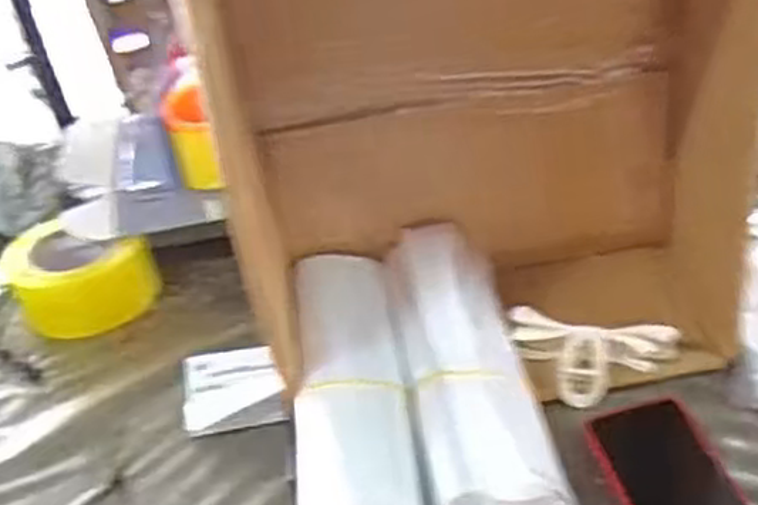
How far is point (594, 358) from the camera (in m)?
0.73
